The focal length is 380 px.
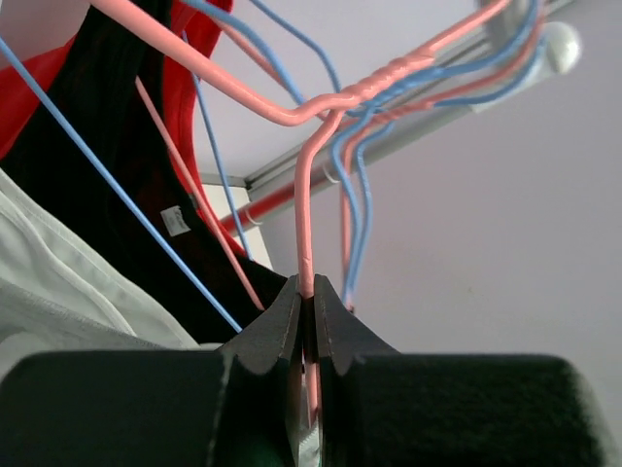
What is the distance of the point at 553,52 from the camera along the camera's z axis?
217 millimetres

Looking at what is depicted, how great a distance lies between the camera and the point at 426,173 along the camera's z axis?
0.685 m

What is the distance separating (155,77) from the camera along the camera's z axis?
0.247 meters

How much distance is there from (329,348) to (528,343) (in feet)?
2.132

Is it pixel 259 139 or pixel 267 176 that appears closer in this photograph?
pixel 259 139

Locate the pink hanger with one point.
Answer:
(303, 195)

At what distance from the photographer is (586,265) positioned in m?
0.566

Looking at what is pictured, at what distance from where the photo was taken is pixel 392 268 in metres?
0.725

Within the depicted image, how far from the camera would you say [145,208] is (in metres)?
0.282

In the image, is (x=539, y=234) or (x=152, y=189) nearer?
(x=152, y=189)

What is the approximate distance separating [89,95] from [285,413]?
9.57 inches

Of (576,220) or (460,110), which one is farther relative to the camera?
(576,220)

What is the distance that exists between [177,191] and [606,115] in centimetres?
60.7

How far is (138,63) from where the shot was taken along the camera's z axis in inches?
9.18

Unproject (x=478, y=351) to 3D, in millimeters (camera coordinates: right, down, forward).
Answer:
(284, 192, 650)

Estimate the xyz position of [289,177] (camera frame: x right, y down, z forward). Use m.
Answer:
(-0.051, -0.132, 0.816)

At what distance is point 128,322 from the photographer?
260 millimetres
